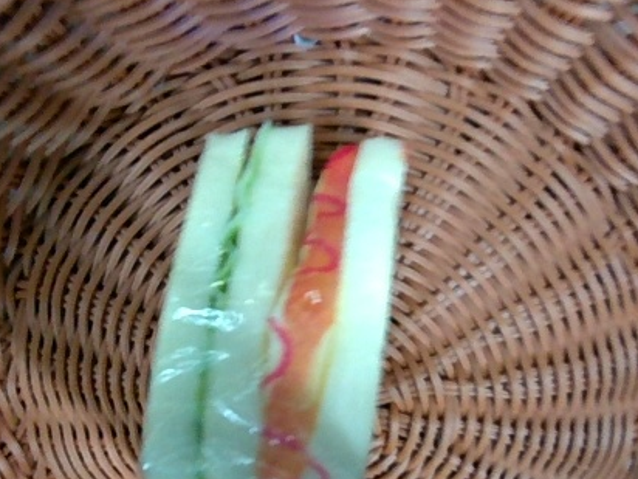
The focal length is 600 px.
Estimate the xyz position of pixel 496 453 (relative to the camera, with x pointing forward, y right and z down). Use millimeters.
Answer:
(192, 58, 70)

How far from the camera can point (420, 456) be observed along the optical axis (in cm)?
19.5

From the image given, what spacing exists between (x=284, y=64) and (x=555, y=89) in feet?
0.251

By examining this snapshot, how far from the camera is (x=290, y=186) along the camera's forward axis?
14.6 cm

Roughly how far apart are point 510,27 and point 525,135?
1.36 inches

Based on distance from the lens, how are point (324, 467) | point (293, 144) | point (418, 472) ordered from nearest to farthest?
1. point (324, 467)
2. point (293, 144)
3. point (418, 472)

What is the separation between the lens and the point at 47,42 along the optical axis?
0.510 feet

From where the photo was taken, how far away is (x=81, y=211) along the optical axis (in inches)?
7.61

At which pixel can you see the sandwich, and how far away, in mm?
[276,372], 124 mm

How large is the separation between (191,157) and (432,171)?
0.240ft

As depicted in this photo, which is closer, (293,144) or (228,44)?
(293,144)

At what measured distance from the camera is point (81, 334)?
19.9cm

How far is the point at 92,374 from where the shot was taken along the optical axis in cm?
20.2

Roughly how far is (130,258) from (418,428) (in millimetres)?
108

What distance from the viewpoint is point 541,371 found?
18.5 centimetres

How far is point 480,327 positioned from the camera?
0.606 ft

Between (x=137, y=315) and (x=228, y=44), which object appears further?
(x=137, y=315)

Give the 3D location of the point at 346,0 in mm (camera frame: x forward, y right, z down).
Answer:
(160, 7, -62)
